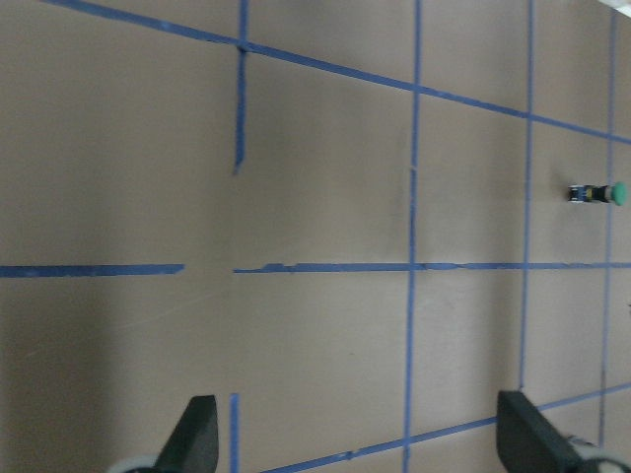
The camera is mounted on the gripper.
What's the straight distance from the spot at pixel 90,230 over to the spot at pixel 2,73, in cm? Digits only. 14.8
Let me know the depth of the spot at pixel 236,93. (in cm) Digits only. 48.6
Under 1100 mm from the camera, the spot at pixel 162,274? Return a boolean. True
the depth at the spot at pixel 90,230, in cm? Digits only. 42.4
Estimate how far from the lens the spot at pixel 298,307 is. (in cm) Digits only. 53.7
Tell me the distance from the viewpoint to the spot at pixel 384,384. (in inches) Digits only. 23.8
